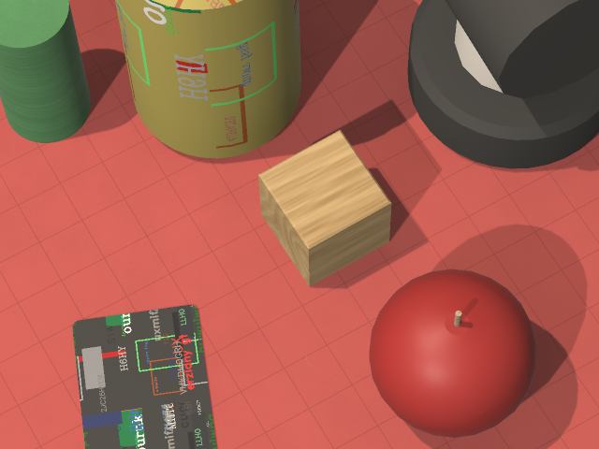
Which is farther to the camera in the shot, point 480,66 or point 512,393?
point 480,66

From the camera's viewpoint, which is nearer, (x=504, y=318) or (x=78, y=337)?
(x=504, y=318)

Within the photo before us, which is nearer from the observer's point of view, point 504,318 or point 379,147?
point 504,318

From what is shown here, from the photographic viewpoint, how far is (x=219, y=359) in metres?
0.866

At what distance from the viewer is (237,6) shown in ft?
2.591

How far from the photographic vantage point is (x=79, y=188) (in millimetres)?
901

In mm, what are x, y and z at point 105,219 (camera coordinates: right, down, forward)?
(-85, -2, 894)

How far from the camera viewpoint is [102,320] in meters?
0.873

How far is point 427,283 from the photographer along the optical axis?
81.8 centimetres

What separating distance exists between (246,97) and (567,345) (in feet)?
0.563

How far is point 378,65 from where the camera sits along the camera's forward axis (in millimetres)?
925

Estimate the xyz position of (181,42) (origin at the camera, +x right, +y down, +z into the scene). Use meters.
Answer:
(-0.047, -0.072, 0.811)

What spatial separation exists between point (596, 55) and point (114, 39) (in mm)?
226

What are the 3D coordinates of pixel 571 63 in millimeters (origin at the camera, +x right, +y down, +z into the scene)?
(111, -66, 838)

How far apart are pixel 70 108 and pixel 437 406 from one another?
216 millimetres

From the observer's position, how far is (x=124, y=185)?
2.957ft

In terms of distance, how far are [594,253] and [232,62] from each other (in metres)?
0.183

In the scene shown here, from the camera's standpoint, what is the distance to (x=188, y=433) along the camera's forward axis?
851mm

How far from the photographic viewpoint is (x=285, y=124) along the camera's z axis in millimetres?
906

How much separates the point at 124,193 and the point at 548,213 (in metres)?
0.186

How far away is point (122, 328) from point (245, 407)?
0.064 meters
